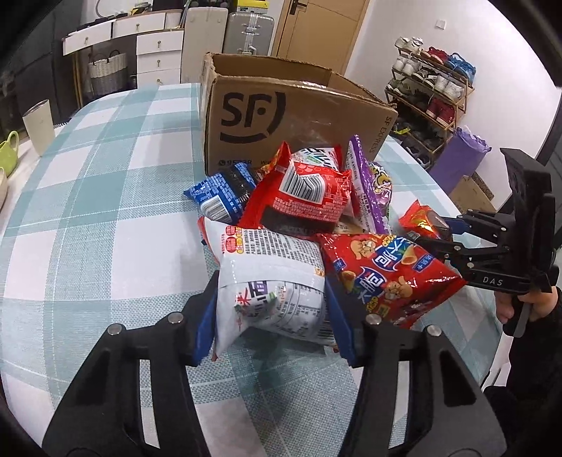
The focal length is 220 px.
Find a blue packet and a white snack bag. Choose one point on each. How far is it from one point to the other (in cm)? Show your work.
Blue packet: pixel (221, 193), depth ~ 19.7 cm
White snack bag: pixel (267, 281), depth ~ 10.3 cm
Gap across the image ~ 7.2 cm
Depth gap = 19.7 - 10.3 = 9.4 cm
Total distance = sqrt(gap across the image**2 + depth gap**2) = sqrt(7.2**2 + 9.4**2) = 11.8 cm
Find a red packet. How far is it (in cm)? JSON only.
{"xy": [309, 193], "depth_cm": 14.8}
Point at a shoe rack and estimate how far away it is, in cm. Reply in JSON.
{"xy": [429, 91], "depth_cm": 143.5}
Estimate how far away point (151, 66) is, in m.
1.331
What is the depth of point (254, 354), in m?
0.146
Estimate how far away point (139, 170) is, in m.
0.246
